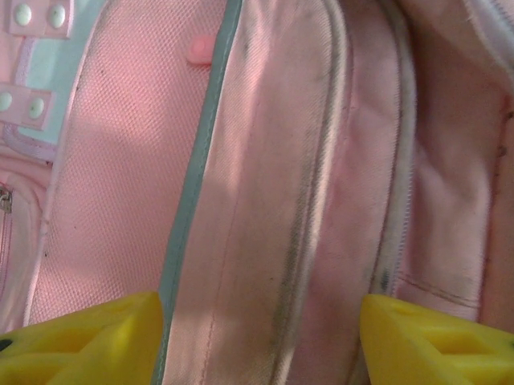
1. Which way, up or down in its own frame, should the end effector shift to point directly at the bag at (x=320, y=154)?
You'd move up.
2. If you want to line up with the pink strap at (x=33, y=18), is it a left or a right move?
Should be left.
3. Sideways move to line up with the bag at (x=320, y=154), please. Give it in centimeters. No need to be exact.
About 2 cm to the right, I think.
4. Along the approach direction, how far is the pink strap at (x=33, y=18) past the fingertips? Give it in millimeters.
164 mm forward.
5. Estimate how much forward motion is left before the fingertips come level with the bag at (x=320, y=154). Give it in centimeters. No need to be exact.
The bag at (x=320, y=154): 3 cm.
